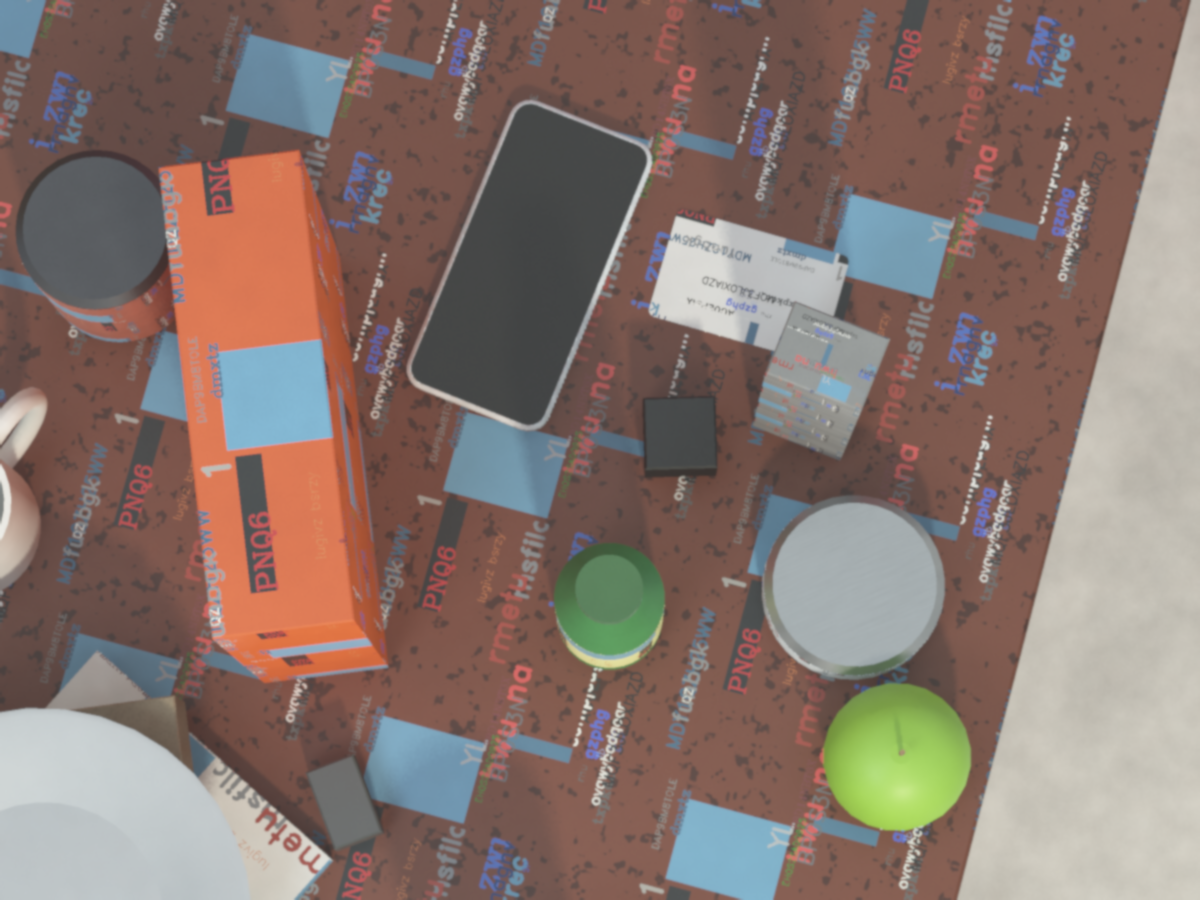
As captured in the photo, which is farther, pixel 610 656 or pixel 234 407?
pixel 610 656

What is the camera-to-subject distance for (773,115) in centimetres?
210.2

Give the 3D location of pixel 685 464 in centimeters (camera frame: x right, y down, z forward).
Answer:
(4.0, 0.7, 204.7)

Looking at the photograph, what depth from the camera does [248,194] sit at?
182.5 centimetres

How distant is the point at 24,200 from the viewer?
1989 millimetres

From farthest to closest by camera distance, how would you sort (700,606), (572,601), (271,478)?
(700,606), (572,601), (271,478)

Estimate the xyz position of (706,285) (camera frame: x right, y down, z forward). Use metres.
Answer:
(0.051, -0.079, 2.091)

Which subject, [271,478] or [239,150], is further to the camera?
[239,150]

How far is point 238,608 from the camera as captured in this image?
180.3 centimetres

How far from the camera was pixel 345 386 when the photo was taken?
198.6 centimetres

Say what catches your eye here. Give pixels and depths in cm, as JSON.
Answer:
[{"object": "bottle", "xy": [609, 605], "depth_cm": 192.1}]

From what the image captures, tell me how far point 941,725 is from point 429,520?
0.873ft

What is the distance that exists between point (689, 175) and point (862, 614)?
0.762 feet

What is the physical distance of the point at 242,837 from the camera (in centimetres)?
204.8

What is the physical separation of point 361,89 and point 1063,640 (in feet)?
2.87

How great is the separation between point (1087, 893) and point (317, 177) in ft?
3.04

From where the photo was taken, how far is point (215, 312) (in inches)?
71.59

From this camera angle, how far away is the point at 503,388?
207.8 centimetres
